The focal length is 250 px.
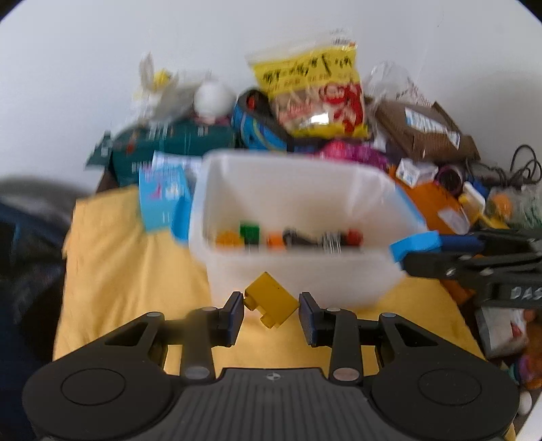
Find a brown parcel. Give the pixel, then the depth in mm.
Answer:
(427, 136), 435 mm

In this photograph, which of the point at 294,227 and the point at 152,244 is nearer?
the point at 152,244

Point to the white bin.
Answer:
(298, 268)

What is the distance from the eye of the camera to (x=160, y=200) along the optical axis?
0.35 meters

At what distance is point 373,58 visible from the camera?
526 mm

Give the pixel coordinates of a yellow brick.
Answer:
[271, 300]

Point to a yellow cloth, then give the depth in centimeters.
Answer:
[115,258], 31.9 centimeters

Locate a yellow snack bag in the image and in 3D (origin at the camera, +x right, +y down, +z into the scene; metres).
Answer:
[312, 98], at (0.095, -0.323, 0.506)

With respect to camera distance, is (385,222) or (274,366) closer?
(274,366)

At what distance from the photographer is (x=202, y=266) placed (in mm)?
344

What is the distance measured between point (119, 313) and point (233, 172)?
24.6cm

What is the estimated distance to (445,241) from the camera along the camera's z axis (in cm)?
18.4

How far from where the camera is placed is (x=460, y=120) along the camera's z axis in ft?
1.80

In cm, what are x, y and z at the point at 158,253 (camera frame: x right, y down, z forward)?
(-17.1, 1.9, 35.7)

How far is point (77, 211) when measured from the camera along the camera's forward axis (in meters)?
0.35

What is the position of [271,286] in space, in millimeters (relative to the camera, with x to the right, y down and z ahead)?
(1, 28, 152)

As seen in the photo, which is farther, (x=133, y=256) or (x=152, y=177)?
(x=152, y=177)

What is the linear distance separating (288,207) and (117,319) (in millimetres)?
299

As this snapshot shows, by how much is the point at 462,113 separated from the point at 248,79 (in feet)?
2.13

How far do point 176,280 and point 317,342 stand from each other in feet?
0.89

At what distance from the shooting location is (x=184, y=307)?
29.8 cm

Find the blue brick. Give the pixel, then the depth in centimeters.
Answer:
(415, 246), 17.7 centimeters

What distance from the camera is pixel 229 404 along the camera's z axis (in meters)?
0.05
